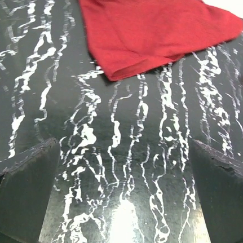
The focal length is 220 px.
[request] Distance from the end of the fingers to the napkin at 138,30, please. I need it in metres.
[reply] 0.436 m
